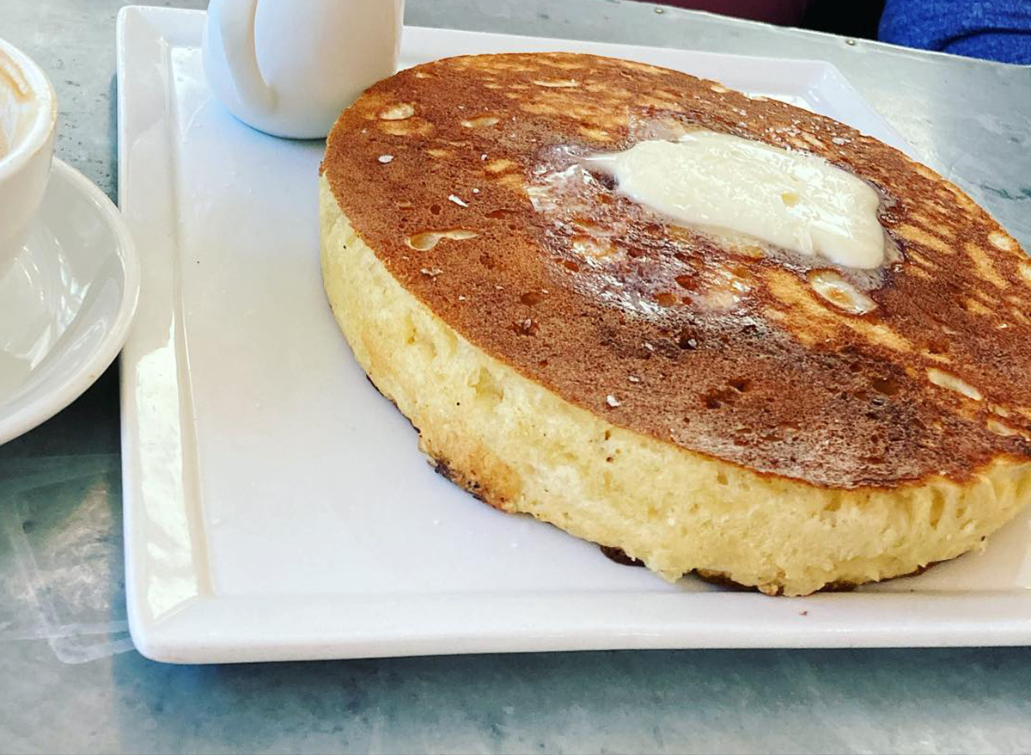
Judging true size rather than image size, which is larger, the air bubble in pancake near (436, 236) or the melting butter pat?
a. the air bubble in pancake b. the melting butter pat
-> b
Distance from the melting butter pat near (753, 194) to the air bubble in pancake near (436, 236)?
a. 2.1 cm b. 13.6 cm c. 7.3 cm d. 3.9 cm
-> c
